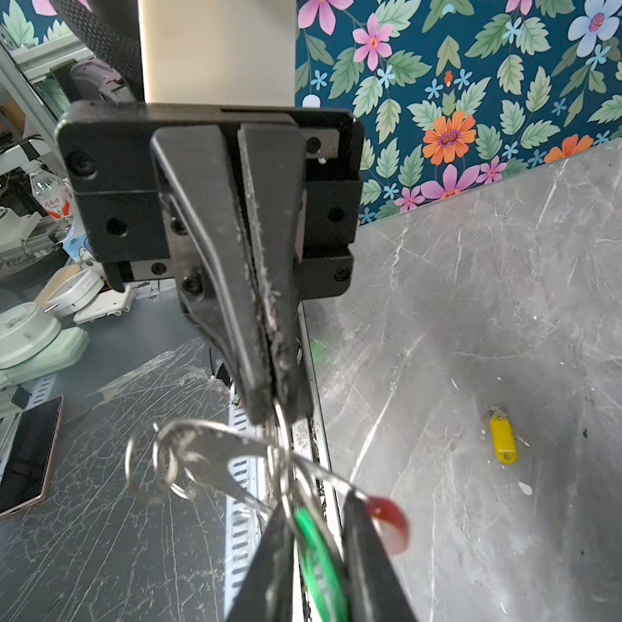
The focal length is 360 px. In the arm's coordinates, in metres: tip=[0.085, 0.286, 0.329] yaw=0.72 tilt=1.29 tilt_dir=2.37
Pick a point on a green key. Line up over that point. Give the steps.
Green key: at (316, 551)
Spot straight below the gripper: (313, 516)
Gap right in the picture ≈ 0.004 m
Gap up in the picture ≈ -0.011 m
Picture right, in the arm's axes = (cos(yaw), sin(yaw)) = (cos(0.72), sin(0.72)) = (0.752, 0.659)
Picture up, in the arm's axes = (-sin(yaw), cos(yaw)) = (-0.659, 0.752)
Move = gap right × picture right + gap up × picture up = 0.004 × (0.752, 0.659) + (-0.011) × (-0.659, 0.752) = (0.010, -0.006) m
Target = tip + move = (0.085, 0.286) + (0.010, -0.006) = (0.095, 0.280) m
Distance to move = √(0.010² + (-0.006)²) = 0.012 m
Lined up before the move (within 0.02 m)? 0.012 < 0.02, so yes
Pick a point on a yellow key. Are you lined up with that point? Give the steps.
Yellow key: at (502, 439)
Spot straight below the gripper: (313, 516)
Gap right in the picture ≈ 0.127 m
Gap up in the picture ≈ 0.156 m
Picture right, in the arm's axes = (cos(yaw), sin(yaw)) = (cos(0.72), sin(0.72)) = (0.752, 0.659)
Picture up, in the arm's axes = (-sin(yaw), cos(yaw)) = (-0.659, 0.752)
Move = gap right × picture right + gap up × picture up = 0.127 × (0.752, 0.659) + 0.156 × (-0.659, 0.752) = (-0.007, 0.201) m
Target = tip + move = (0.085, 0.286) + (-0.007, 0.201) = (0.078, 0.487) m
Distance to move = √((-0.007)² + 0.201²) = 0.201 m
Lined up (within 0.02 m)? 0.201 ≥ 0.02, so no
